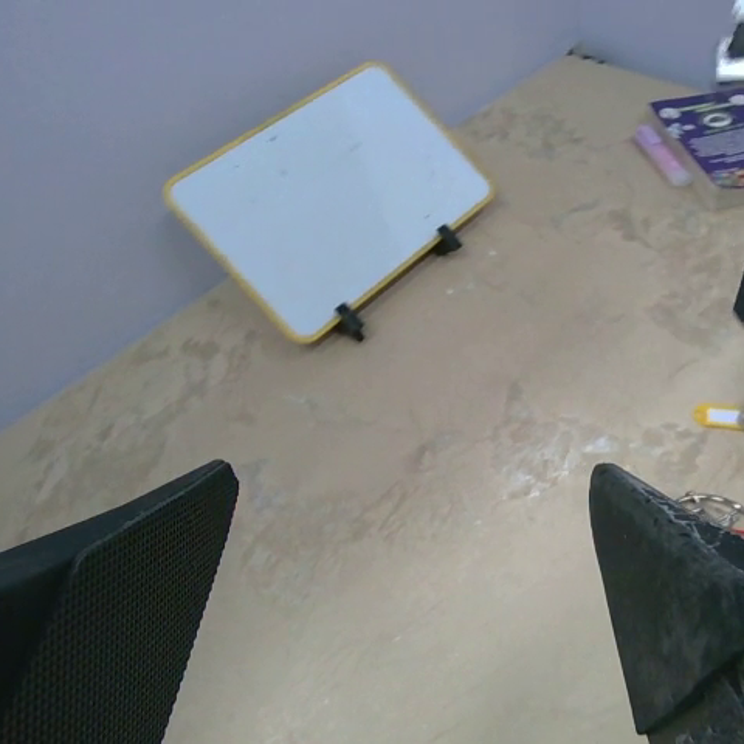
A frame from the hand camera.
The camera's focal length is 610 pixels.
(1) In the camera image, which side of the yellow tag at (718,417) is the gripper on: left or right?
Solution: left
(2) Assess: does a 97 mm forward motion of the gripper leave the fingertips short of the yellow tag?
Solution: yes
